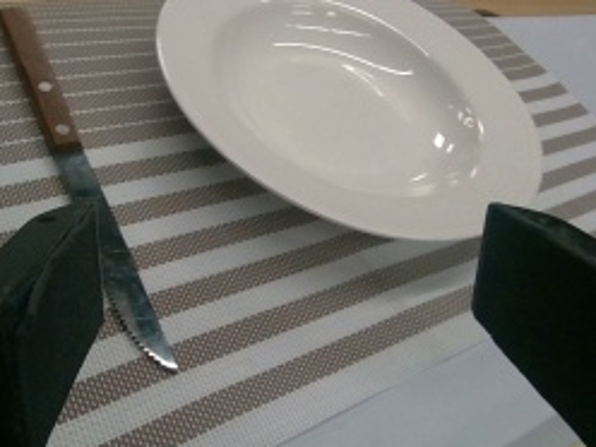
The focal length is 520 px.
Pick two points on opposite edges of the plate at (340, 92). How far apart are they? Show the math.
Real size ~ 20.8 cm
Edge pixels: (163, 7), (535, 193)
Apparent size = sqrt((535 - 163)**2 + (193 - 7)**2) = 416 px
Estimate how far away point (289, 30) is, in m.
0.317
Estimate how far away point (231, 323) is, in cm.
20.9
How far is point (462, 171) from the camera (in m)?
0.270
